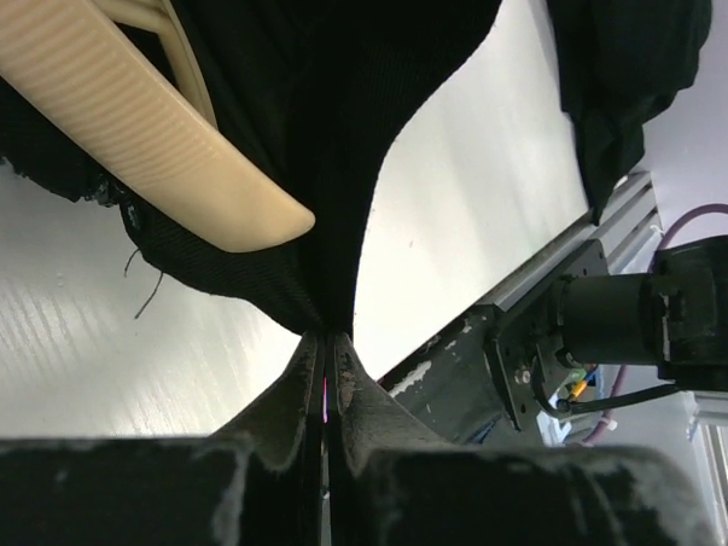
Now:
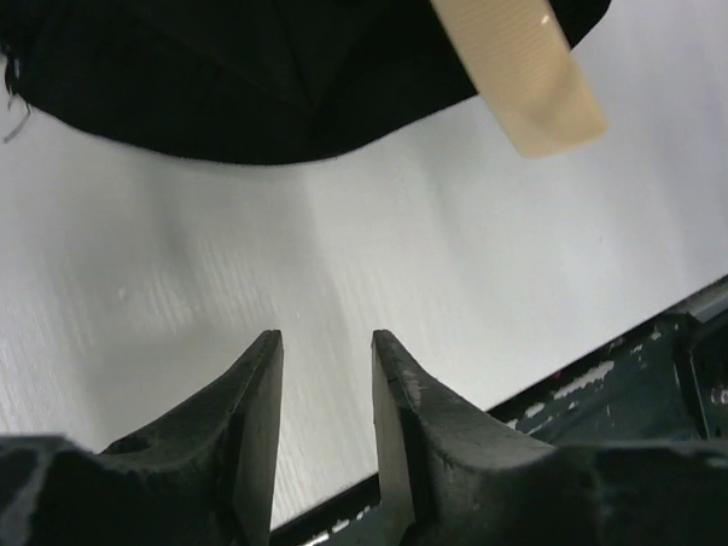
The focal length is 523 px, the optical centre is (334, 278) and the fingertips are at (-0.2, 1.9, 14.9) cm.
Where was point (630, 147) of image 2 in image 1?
[432, 151]
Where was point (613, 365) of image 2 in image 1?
[431, 364]
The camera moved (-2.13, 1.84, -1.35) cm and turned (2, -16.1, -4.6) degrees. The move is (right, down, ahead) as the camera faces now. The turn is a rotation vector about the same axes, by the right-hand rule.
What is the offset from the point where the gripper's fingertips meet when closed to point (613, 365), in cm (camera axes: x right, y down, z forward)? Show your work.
Match in image 1: (431, 364)
Lens distortion: small
With the camera's turn undone = (431, 364) rotated by (-2, 16.1, 4.6) degrees = (588, 407)
Parallax in y = 407 − 365 = 42 px
Pixels from centre = 407 − 278 = 129 px
Depth = (focal length × move down − pixels from centre × move ahead) ÷ parallax = (523 × 1.84 − 129 × (-1.35)) ÷ 42 = (962.32 − (-174.15)) ÷ 42 = 1136.47 ÷ 42 = 27.1 cm
Right of the camera ≈ 14.6 cm
Down from the camera ≈ 4.6 cm
Offset = (right, down, depth) − fingertips = (14.6, 4.6, 27.1) − (-0.2, 1.9, 14.9) = (14.8, 2.7, 12.2) cm
Between the fingers? no
